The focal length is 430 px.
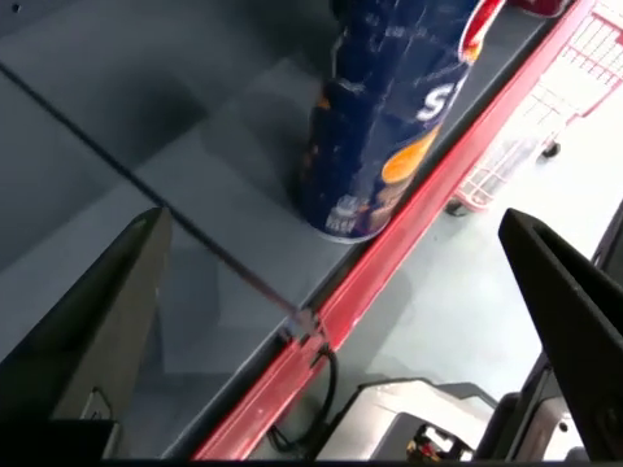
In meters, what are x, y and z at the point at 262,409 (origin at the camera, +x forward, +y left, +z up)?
(0.229, 0.027, -0.095)

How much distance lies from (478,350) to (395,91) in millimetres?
1219

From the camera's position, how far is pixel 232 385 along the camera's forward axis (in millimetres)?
218

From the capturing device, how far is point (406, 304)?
4.097 feet

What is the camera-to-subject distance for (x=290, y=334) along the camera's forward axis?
23.6cm

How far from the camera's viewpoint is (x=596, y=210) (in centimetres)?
146.8

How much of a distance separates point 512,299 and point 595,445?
137.7cm

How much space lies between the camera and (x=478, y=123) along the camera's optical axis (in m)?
0.342

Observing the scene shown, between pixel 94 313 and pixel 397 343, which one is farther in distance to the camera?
pixel 397 343

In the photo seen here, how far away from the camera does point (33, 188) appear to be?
0.819 ft

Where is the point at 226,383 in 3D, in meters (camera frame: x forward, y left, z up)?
(0.217, 0.044, -0.077)

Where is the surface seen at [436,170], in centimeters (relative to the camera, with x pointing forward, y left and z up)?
(30.8, -9.0, 4.5)

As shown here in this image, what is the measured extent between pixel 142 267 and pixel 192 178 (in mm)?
178

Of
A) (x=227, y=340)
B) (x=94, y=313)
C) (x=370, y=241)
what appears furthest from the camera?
(x=370, y=241)

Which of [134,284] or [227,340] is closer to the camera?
[134,284]

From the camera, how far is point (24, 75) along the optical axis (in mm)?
286

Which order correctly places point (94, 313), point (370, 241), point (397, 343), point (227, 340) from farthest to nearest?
point (397, 343), point (370, 241), point (227, 340), point (94, 313)

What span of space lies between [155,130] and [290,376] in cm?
18.1

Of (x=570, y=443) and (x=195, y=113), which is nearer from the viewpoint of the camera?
(x=195, y=113)

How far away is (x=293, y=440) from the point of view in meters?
0.978

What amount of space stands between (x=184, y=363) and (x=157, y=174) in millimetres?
120

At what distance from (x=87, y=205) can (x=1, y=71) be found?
0.404 ft

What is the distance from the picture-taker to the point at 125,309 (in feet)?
0.300
